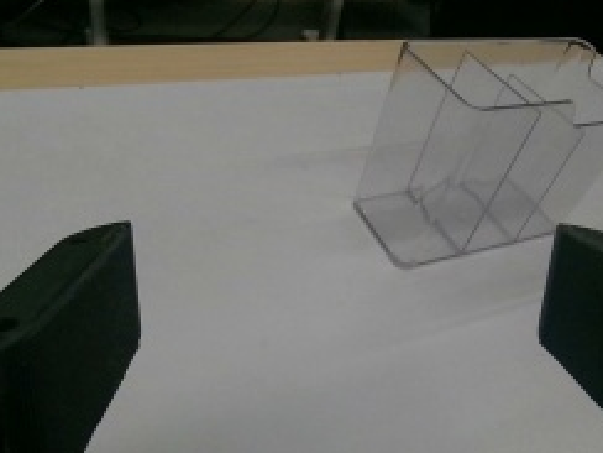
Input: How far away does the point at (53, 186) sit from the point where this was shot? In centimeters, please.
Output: About 29.7 cm from the camera.
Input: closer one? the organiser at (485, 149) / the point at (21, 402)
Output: The point at (21, 402) is nearer.
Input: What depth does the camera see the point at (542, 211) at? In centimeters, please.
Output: About 31.5 cm.
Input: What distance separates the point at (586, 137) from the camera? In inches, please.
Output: Maybe 10.8 in.
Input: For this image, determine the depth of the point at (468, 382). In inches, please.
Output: Its depth is about 9.8 in.
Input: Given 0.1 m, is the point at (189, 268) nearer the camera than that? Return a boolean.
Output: False
